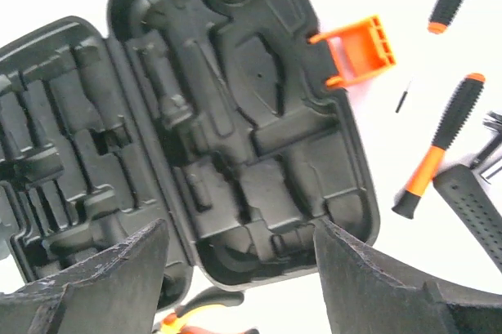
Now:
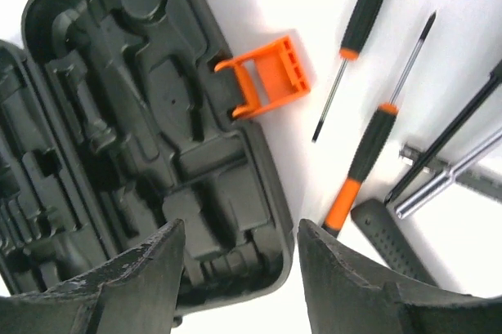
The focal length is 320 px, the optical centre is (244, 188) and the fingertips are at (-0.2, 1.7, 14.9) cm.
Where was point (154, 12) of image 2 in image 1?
out of view
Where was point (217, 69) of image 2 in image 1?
[312, 41]
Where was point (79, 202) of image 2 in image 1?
[149, 177]
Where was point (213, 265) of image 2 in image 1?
[283, 239]
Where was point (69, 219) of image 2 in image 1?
[126, 198]
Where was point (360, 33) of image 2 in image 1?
[450, 7]
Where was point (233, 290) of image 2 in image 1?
[311, 260]
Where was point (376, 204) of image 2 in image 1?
[463, 169]
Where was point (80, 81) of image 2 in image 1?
[160, 58]
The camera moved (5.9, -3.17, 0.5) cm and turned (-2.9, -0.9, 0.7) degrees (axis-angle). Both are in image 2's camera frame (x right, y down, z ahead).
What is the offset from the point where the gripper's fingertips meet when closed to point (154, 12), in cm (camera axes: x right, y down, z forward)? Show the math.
Match in image 1: out of view, so can't triangulate
Depth by eye ~ 20.9 cm
Right of the camera = (x - centre x) * depth / focal length = (154 - 244) * 20.9 / 320 = -5.9 cm
Down from the camera = (y - centre y) * depth / focal length = (12 - 188) * 20.9 / 320 = -11.5 cm
Offset = (right, down, depth) - fingertips = (-5.9, -11.5, 20.9) - (-0.2, 1.7, 14.9) = (-5.7, -13.2, 6.0) cm
Would closing now pinch that exact spot? no
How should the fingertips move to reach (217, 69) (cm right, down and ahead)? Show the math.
Match in image 1: (312, 41)
Lens distortion: small
With the camera's turn undone = (312, 41) rotated by (2.9, 0.9, -0.7) degrees = (317, 19)
Disparity in x = 317 - 217 = 100 px
Pixels from centre = 317 - 244 = 73 px
Depth = (focal length * move right - pixels from centre * move ahead) / disparity = (320 * 5.9 - 73 * 0.5) / 100 = (1888 - 36.5) / 100 = 1851.5 / 100 = 18.5 cm
Right of the camera = (x - centre x) * depth / focal length = (217 - 244) * 18.5 / 320 = -1.6 cm
Down from the camera = (y - centre y) * depth / focal length = (69 - 188) * 18.5 / 320 = -6.9 cm
Offset = (right, down, depth) - fingertips = (-1.6, -6.9, 18.5) - (-0.2, 1.7, 14.9) = (-1.4, -8.6, 3.6) cm
Would closing now pinch that exact spot? no
